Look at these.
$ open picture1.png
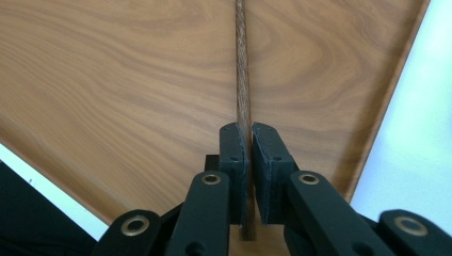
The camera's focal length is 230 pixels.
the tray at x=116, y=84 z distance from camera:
15.4 cm
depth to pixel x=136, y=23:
17.1 cm
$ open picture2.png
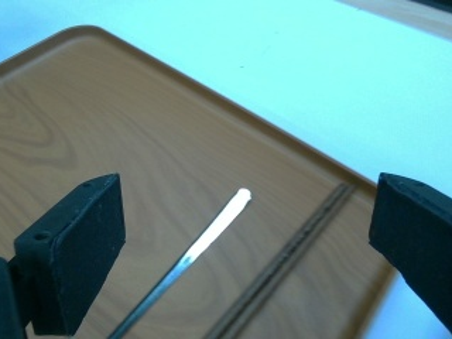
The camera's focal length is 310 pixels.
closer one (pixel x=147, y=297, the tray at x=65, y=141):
pixel x=147, y=297
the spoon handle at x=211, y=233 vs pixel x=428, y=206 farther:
the spoon handle at x=211, y=233
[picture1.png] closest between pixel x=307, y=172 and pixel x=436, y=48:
pixel x=307, y=172
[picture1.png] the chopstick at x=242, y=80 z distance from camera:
12.5 cm
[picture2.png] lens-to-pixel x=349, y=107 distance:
26.9 cm
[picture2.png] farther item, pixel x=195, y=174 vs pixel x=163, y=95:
pixel x=163, y=95
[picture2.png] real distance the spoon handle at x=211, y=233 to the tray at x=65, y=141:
14.8 cm
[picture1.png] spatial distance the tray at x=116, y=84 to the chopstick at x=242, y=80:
8.7 cm
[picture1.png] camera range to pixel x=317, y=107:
13.1 cm
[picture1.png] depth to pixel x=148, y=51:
16.1 cm
